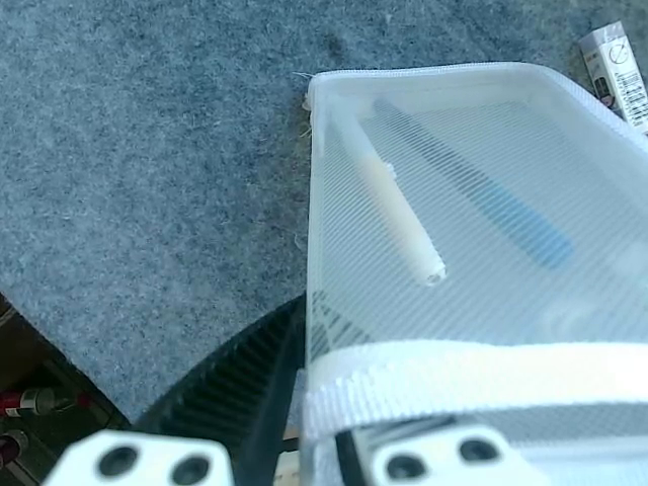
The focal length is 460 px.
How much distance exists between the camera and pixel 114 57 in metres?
0.248

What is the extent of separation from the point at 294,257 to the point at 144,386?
114 millimetres

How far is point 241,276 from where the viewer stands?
0.257m

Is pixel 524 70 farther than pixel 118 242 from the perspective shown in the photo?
No

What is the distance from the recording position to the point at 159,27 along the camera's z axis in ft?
0.804

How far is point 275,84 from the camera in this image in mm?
245

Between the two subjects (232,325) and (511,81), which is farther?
(232,325)

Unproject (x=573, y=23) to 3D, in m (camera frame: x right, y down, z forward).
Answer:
(0.129, -0.113, 0.236)

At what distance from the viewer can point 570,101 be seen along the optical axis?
229 millimetres

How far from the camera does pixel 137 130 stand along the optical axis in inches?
9.89

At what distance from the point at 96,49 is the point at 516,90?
223 millimetres

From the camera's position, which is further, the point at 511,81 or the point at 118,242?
the point at 118,242

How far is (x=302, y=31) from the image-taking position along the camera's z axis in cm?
24.2

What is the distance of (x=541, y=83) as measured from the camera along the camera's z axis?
0.235 metres

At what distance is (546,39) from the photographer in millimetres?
237

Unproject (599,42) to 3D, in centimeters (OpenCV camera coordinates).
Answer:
(13.6, -9.9, 22.5)

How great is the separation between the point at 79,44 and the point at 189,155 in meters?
0.083

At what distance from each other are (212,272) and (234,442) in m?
0.182

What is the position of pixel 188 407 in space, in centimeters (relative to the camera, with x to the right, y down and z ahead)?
(-2.6, 3.2, 9.0)

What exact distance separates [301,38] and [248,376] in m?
0.197

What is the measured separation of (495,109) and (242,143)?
0.133 metres
